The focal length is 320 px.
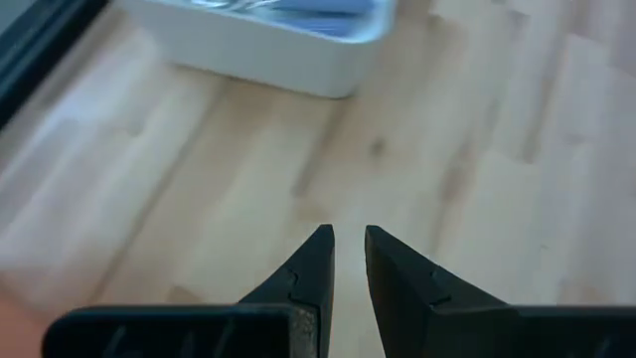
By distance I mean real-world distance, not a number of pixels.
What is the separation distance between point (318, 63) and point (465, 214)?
0.162m

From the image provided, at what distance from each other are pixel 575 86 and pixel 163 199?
37.6cm

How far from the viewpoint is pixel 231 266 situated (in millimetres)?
234

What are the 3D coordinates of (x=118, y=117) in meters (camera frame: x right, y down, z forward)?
(-0.165, -0.052, 0.260)

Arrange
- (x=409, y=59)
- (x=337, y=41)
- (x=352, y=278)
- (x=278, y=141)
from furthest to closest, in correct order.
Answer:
(x=409, y=59)
(x=278, y=141)
(x=352, y=278)
(x=337, y=41)

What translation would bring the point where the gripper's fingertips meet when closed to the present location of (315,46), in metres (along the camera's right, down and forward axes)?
(-0.014, -0.107, 0.098)

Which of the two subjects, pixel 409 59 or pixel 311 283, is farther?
pixel 409 59

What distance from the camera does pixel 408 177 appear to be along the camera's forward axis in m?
0.261

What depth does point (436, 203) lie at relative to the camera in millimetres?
257

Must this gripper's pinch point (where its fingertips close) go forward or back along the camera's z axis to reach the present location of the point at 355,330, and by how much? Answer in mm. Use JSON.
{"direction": "forward", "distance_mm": 117}

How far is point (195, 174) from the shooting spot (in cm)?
25.1

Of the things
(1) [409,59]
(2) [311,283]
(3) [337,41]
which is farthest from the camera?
(1) [409,59]

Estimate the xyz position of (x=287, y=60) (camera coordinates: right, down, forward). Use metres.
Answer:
(-0.024, -0.087, 0.229)

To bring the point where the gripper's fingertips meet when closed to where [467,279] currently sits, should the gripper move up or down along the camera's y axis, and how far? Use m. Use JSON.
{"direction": "down", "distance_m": 0.055}

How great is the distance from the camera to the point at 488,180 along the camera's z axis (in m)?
0.265

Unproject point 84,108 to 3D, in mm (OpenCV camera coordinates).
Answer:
(-192, -60, 260)

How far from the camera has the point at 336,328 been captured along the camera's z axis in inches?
8.92

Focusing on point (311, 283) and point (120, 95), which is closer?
point (311, 283)

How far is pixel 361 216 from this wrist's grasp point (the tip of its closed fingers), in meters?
0.142

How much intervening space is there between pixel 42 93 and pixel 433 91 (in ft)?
1.083

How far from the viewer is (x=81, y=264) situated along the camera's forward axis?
0.746 feet

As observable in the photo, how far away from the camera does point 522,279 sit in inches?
9.59

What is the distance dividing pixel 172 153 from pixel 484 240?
0.255 meters

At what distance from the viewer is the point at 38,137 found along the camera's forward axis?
0.250 metres

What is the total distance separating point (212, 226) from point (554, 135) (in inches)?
11.76

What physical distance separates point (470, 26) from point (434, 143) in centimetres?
13.3
